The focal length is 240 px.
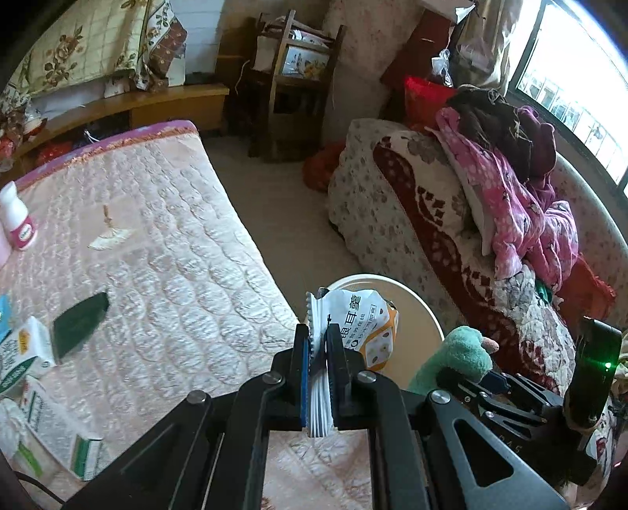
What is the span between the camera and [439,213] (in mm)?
555

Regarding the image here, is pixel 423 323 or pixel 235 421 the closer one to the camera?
pixel 235 421

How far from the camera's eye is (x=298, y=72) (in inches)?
38.13

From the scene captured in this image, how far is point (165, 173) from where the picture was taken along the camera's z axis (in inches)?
13.01

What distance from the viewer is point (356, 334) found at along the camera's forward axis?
5.61 inches

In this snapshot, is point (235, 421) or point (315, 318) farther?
point (315, 318)

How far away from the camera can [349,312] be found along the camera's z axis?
0.454ft

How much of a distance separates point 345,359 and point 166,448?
0.075 metres

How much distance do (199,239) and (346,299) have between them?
0.212 meters

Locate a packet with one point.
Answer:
[353,322]

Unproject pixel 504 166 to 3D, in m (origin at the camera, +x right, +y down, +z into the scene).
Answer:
(0.530, -0.285, 0.464)

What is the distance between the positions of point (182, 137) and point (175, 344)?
461 mm

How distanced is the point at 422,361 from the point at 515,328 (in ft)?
0.952

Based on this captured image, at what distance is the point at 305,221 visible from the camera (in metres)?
1.027

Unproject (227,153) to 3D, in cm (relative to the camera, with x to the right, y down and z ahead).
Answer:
(-50.9, -68.4, 123.8)

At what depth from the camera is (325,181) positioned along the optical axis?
1141mm

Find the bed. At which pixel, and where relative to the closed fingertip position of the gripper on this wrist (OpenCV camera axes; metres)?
[165, 251], offset (-0.173, -0.056, 0.113)

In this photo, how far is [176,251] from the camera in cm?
24.8

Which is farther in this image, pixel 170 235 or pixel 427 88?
pixel 427 88
